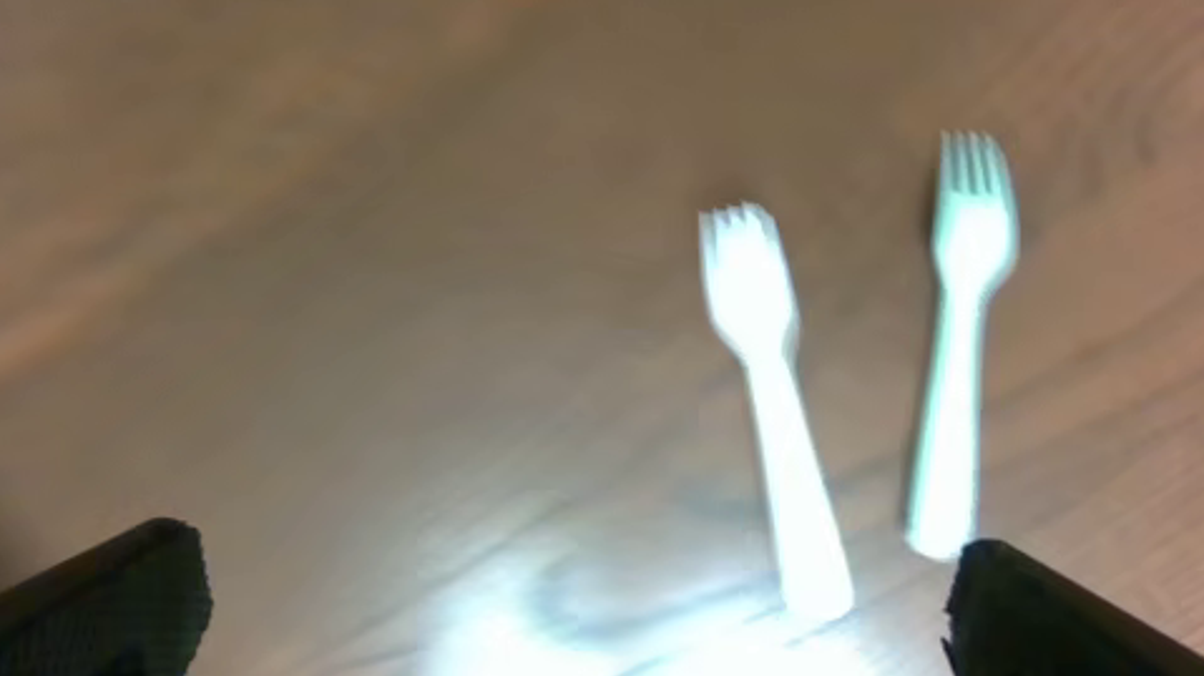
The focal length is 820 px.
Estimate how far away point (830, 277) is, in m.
0.30
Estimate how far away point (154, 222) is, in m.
0.30
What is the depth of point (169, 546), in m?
0.09
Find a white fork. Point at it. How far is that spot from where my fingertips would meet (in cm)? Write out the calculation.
Where the fingertips would meet: pixel (568, 595), depth ≈ 9.5 cm
White fork: pixel (742, 265), depth ≈ 30.2 cm
Ahead = object depth - fingertip depth = 30.2 - 9.5 = 20.7 cm
Right of the fingertips ≈ 6.4 cm
Down from the fingertips ≈ -4.6 cm
Straight-line distance = √(ahead² + right² + down²) = √(20.7² + 6.4² + (-4.6)²) = 22.1 cm
